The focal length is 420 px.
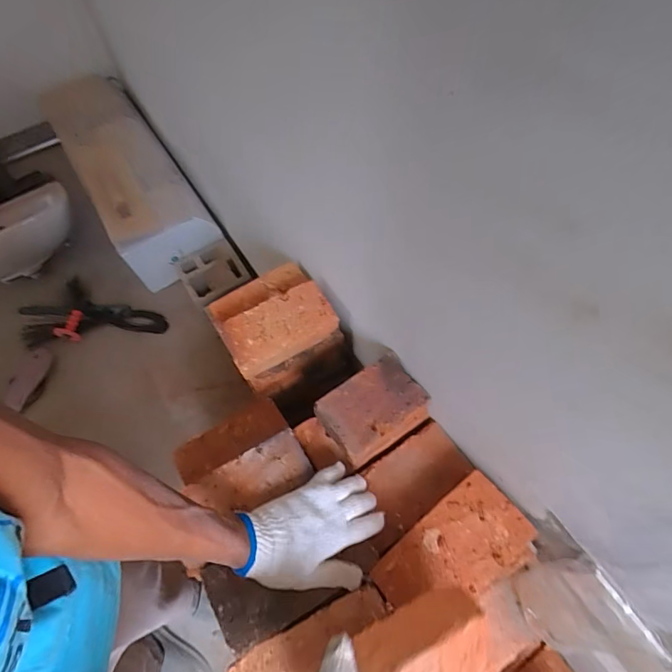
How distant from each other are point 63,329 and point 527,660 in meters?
1.445

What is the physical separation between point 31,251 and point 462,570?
1.618m

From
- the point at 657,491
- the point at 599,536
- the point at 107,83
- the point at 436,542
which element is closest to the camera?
the point at 657,491

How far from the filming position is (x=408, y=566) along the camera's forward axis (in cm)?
50.1

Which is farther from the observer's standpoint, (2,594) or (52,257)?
(52,257)

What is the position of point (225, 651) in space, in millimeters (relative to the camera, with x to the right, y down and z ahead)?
(-254, 723, 963)

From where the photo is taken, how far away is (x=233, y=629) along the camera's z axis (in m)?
0.466

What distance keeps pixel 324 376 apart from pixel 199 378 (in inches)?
24.34

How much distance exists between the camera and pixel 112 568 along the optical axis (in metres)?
0.451

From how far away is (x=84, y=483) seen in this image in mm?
312

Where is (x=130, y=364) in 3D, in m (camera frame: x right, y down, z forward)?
(-0.654, 0.090, 1.337)

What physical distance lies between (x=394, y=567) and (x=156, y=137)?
5.580ft

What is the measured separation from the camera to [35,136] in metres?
1.567

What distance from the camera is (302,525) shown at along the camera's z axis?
484 mm

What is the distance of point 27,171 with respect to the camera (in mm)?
1649

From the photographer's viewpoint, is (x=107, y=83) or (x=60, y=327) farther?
(x=107, y=83)

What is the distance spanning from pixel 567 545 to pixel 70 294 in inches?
61.80

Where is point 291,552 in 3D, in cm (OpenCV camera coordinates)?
(-5.0, 24.1, 46.9)

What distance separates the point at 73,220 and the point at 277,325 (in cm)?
118.5

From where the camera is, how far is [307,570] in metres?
0.471

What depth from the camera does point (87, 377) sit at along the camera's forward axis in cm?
131.6

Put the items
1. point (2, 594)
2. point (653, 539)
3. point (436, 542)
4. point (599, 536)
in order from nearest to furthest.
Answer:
point (2, 594) → point (653, 539) → point (599, 536) → point (436, 542)

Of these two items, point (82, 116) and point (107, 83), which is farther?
point (107, 83)
